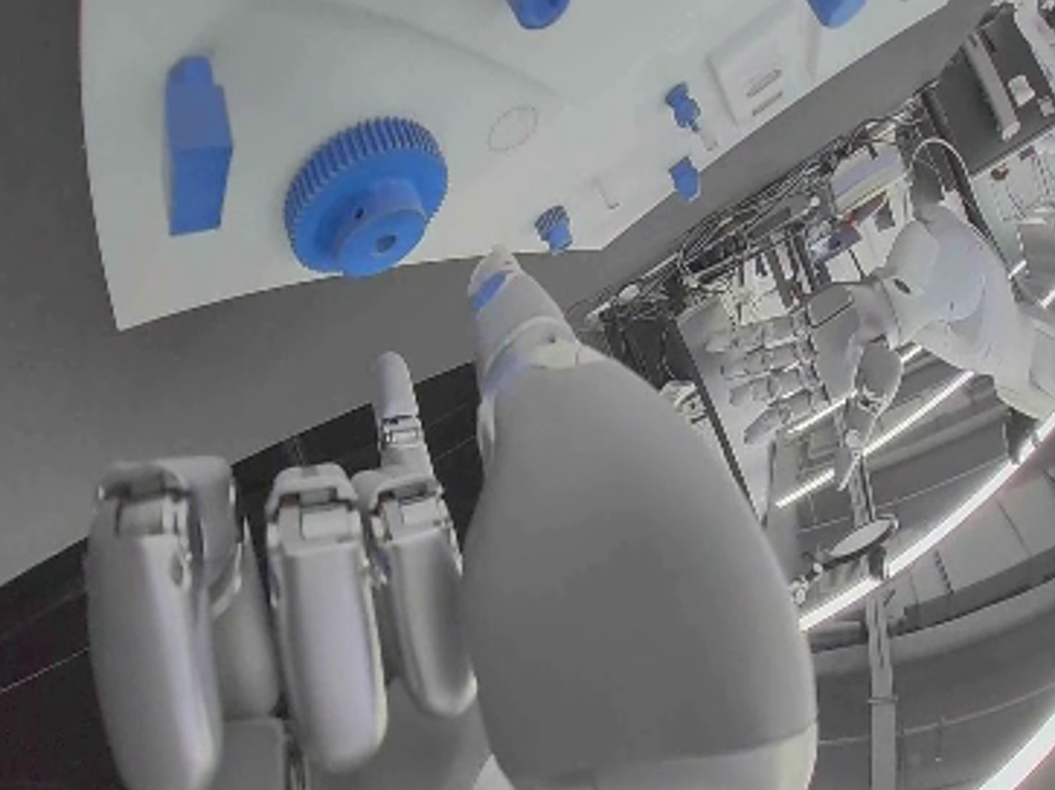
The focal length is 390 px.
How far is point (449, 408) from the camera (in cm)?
91.6
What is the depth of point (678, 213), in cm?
42.7
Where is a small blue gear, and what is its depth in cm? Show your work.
Location: (364, 198)
Endpoints: (302, 262), (430, 134)
Size in the image = sqrt((430 - 302)**2 + (262 - 134)**2) = 181 px
True size ~ 5.6 cm
Depth = focal length * true size / size in the image = 390 * 5.6 / 181 = 12.1 cm
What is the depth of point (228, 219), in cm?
10.1
